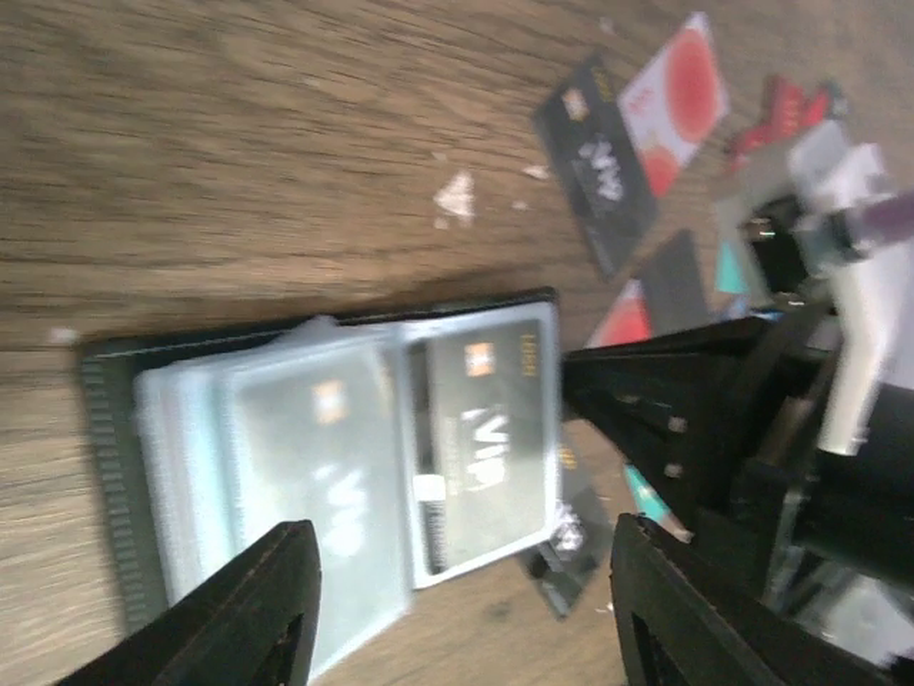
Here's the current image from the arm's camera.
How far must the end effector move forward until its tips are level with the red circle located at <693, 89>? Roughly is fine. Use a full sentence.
The approach depth from the fingertips to the red circle located at <693, 89> is about 24 centimeters.
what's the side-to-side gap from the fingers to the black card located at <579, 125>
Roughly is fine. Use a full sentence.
The horizontal offset in the image from the tool tip to the black card located at <579, 125> is 5 centimeters right.
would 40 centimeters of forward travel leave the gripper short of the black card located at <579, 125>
no
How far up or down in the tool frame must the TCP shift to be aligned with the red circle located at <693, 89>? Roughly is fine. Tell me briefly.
Go 7 centimeters up.
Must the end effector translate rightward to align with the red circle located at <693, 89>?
yes
